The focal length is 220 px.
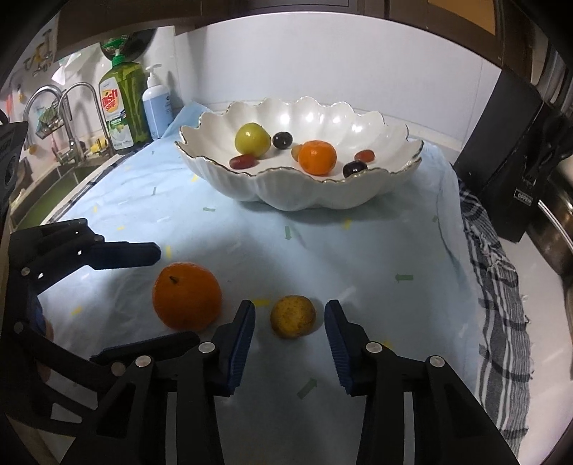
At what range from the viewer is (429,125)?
0.29 m

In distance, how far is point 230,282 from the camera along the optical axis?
153 millimetres

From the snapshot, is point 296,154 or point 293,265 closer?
point 293,265

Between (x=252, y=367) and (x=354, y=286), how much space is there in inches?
3.39

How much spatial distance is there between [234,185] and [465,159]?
1.158 ft

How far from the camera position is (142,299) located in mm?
139

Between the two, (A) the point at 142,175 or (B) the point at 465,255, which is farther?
(A) the point at 142,175

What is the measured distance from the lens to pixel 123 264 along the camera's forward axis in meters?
0.12

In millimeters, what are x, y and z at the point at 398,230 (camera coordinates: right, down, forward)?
(101, -15, 187)

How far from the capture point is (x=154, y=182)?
25.1cm

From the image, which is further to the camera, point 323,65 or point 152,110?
point 152,110

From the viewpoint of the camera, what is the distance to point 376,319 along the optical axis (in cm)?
13.0

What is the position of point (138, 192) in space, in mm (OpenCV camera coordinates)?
(-202, -72, 238)

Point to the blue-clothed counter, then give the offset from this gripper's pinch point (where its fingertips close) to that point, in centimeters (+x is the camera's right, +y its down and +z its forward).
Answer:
[358, 257], offset (5.2, -2.8, 3.6)

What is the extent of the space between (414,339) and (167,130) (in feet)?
1.71

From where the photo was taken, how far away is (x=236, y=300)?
14.3cm

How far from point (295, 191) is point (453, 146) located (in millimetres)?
353

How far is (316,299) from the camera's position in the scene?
0.465 ft
